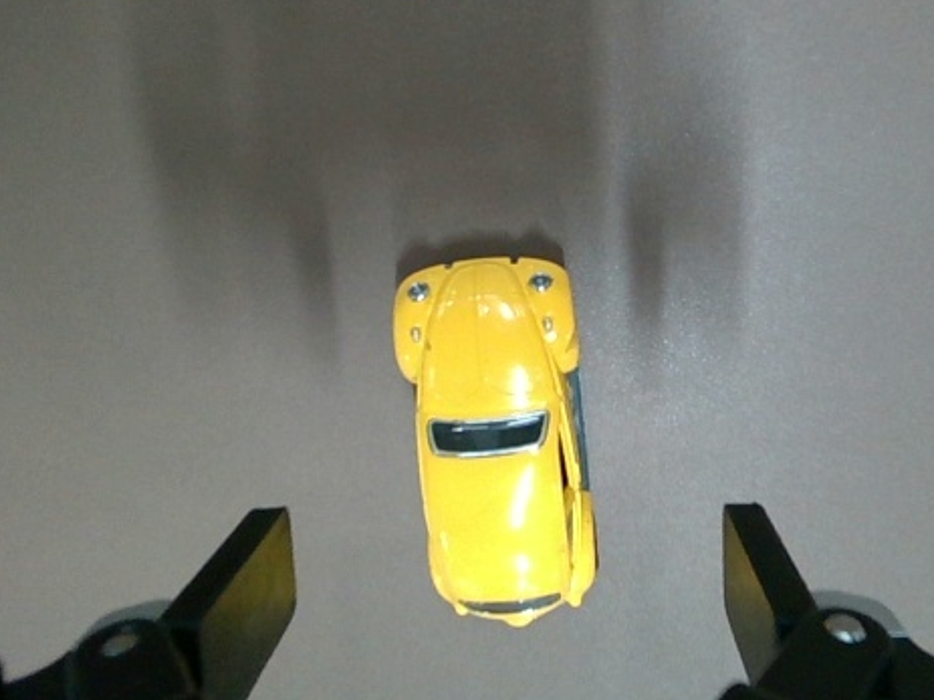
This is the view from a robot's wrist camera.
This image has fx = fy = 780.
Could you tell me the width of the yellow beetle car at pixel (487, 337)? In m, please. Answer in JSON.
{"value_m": 0.039}
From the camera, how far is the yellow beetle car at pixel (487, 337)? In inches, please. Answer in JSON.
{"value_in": 7.0}
